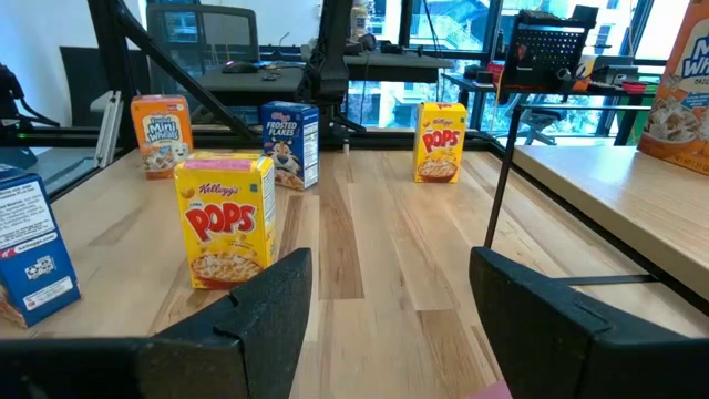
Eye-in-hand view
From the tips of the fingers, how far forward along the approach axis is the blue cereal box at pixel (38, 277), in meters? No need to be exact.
0.15 m
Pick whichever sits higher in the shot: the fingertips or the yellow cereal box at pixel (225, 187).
the yellow cereal box at pixel (225, 187)
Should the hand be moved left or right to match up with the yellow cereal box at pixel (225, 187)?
left
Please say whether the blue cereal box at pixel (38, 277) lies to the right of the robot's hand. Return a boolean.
false
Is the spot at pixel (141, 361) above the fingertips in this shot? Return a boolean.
false
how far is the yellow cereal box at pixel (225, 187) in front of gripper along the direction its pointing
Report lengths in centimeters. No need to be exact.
19 cm
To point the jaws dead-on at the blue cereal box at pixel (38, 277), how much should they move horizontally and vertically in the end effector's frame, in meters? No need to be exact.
0.27 m left / 0.10 m down
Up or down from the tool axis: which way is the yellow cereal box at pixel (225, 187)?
down
